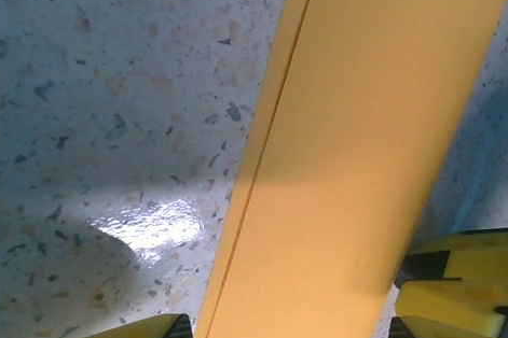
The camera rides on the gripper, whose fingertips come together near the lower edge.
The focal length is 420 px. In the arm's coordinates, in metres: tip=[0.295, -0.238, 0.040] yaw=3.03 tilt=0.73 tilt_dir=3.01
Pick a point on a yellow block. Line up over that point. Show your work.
Yellow block: at (395, 4)
Spot straight below the gripper: (216, 270)
Offset right in the image ≈ 0.063 m
Offset up in the image ≈ 0.062 m
Image right, in the arm's axes = (cos(yaw), sin(yaw)) = (cos(3.03), sin(3.03)) = (-0.994, 0.111)
Image up, in the arm's axes = (-sin(yaw), cos(yaw)) = (-0.111, -0.994)
Move = offset right × image right + offset up × image up = 0.063 × (-0.994, 0.111) + 0.062 × (-0.111, -0.994) = (-0.070, -0.055) m
New position = tip + move = (0.295, -0.238) + (-0.070, -0.055) = (0.225, -0.293) m
Distance to move = √((-0.070)² + (-0.055)²) = 0.089 m
Already lined up (within 0.02 m)? 0.089 ≥ 0.02, so no
